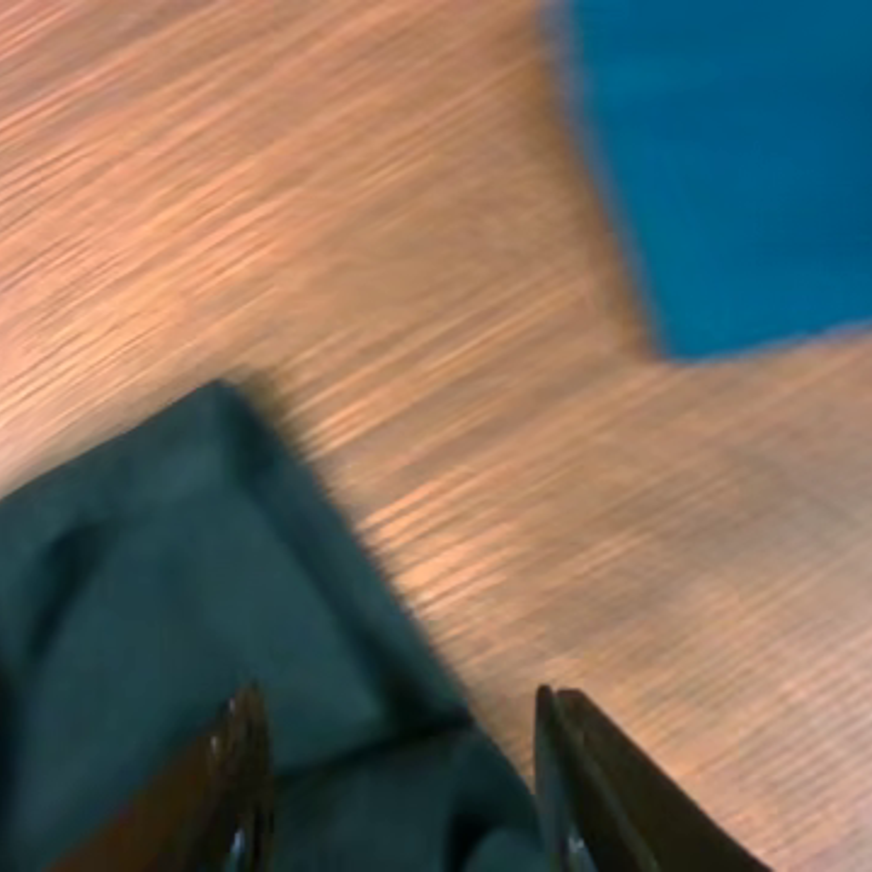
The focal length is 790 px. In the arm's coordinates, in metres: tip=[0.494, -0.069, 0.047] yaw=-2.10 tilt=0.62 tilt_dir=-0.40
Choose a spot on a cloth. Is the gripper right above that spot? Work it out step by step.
Cloth: pixel (163, 582)
Spot straight below the gripper: (448, 670)
Offset right in the image ≈ -0.058 m
Offset up in the image ≈ 0.016 m
Image right, in the arm's axes = (cos(yaw), sin(yaw)) = (cos(-2.10), sin(-2.10)) = (-0.505, -0.863)
Image up, in the arm's axes = (-sin(yaw), cos(yaw)) = (0.863, -0.505)
Move = offset right × image right + offset up × image up = -0.058 × (-0.505, -0.863) + 0.016 × (0.863, -0.505) = (0.043, 0.042) m
Goal = tip + move = (0.494, -0.069) + (0.043, 0.042) = (0.537, -0.027) m
Length of the move = √(0.043² + 0.042²) = 0.060 m
Lined up (within 0.02 m)? 0.060 ≥ 0.02, so no
